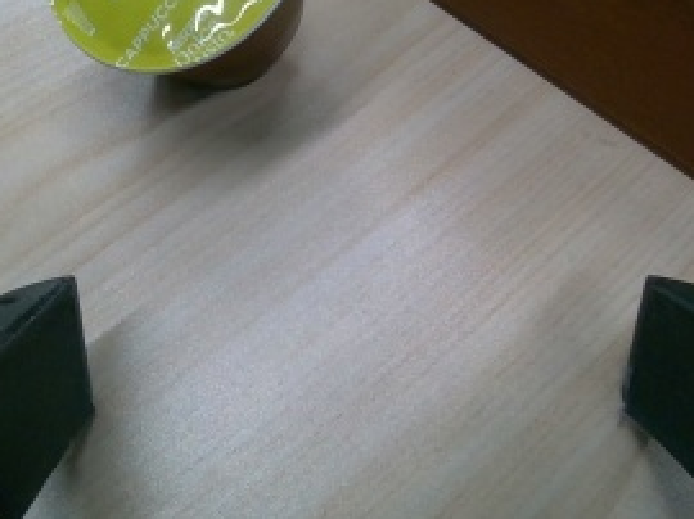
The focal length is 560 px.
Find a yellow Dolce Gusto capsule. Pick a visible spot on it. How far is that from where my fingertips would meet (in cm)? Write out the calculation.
Where the fingertips would meet: pixel (346, 299), depth: about 11.4 cm
Yellow Dolce Gusto capsule: pixel (191, 16), depth: about 10.0 cm
Ahead = object depth - fingertip depth = 10.0 - 11.4 = -1.4 cm
Right of the fingertips: about -2.9 cm
Down from the fingertips: about -5.2 cm
Total distance = sqrt(ahead^2 + right^2 + down^2) = sqrt((-1.4)^2 + (-2.9)^2 + (-5.2)^2) = 6.1 cm
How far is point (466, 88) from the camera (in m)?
0.13
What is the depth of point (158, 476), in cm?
9.5
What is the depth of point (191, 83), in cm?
13.3
